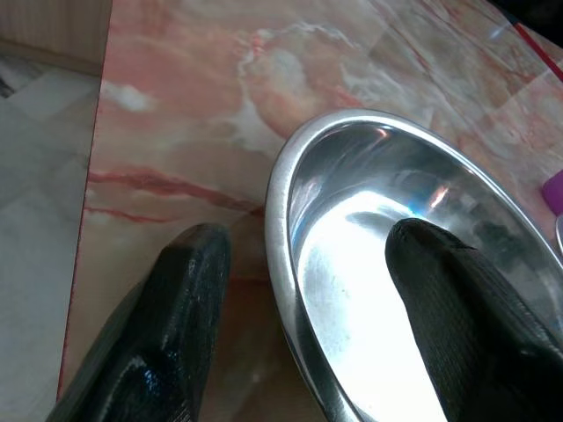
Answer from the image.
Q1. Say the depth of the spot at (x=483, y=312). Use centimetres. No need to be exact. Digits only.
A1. 6

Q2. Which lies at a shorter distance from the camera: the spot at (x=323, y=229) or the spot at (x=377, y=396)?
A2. spot at (x=377, y=396)

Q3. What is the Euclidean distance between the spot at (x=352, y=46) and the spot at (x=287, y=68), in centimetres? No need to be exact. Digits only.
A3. 11

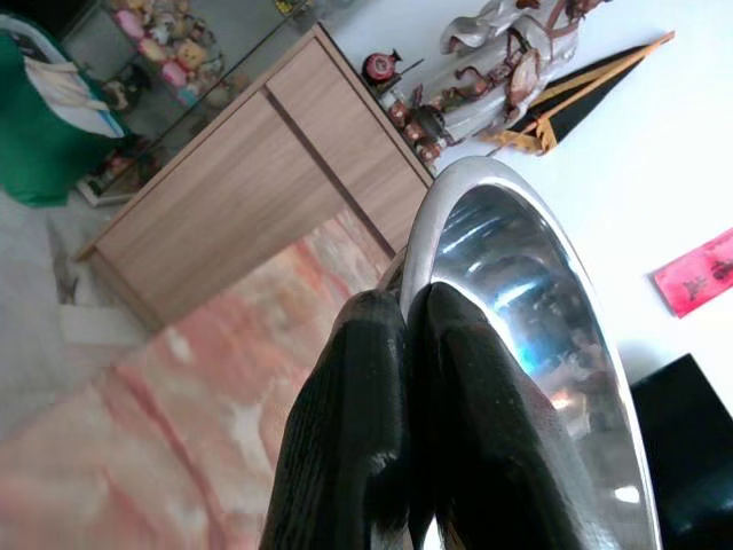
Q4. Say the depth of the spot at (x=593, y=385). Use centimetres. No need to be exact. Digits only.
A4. 20

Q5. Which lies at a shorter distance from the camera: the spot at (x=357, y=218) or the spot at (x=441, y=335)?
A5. spot at (x=441, y=335)

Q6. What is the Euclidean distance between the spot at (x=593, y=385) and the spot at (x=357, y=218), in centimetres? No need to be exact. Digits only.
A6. 94

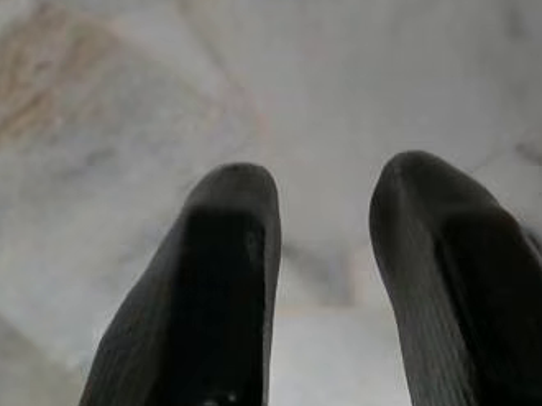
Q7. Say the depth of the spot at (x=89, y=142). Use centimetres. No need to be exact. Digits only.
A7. 73

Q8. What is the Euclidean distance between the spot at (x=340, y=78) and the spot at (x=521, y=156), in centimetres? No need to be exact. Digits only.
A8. 20

